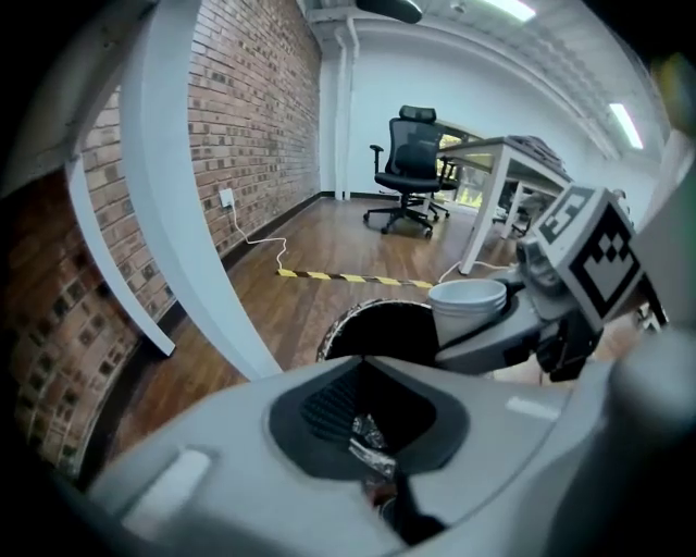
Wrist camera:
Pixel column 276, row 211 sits 119.4 centimetres from the camera.
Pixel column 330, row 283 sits 72.3 centimetres from the camera.
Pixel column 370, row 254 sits 95.8 centimetres from the camera.
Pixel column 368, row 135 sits 175.4 centimetres from the camera.
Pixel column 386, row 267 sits 85.4 centimetres from the camera.
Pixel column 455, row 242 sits 121.8 centimetres from the camera.
